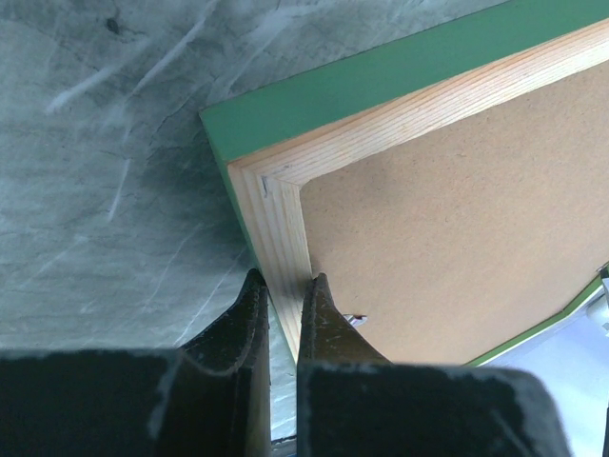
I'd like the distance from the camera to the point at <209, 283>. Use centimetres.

Its depth is about 14.7 cm.

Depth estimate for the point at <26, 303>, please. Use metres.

Depth: 0.116 m.

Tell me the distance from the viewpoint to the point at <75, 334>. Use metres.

It's roughly 0.136 m from the lens.

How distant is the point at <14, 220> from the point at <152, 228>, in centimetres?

Around 3.2 cm.

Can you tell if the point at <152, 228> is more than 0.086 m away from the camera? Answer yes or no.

Yes.

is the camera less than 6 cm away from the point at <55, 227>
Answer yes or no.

No.

